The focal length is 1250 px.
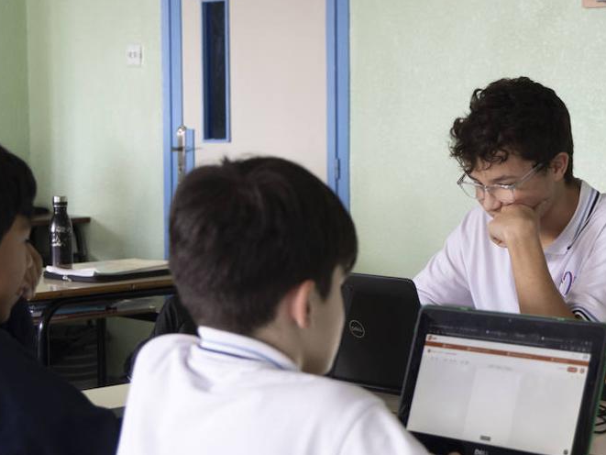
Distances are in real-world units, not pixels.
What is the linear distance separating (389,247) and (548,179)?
7.86ft

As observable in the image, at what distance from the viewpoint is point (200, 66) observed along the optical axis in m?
5.60

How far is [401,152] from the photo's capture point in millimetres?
4909

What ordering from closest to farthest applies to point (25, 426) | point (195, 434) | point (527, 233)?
point (195, 434) < point (25, 426) < point (527, 233)

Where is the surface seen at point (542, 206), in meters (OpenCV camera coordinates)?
(0.51, -0.04, 2.63)

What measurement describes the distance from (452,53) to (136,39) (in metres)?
1.77

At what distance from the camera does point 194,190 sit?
53.3 inches

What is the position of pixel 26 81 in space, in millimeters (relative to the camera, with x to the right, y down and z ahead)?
(-1397, -738, 6454)

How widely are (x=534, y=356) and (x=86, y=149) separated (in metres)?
4.64

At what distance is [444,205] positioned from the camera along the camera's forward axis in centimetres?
476

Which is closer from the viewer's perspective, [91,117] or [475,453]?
[475,453]

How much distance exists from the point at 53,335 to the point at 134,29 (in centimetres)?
147

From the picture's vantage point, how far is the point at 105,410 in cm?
167

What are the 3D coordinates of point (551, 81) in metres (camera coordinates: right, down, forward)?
(0.88, -0.52, 4.41)

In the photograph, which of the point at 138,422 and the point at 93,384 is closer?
the point at 138,422

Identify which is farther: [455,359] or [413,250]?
[413,250]

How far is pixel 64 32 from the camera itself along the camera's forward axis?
20.5 feet

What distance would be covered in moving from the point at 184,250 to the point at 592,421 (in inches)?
25.9

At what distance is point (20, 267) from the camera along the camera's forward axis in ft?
5.93

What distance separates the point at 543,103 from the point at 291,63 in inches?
108

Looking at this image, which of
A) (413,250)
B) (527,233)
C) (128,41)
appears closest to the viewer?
(527,233)

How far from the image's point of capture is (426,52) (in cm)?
480

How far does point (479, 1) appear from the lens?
4.61 m
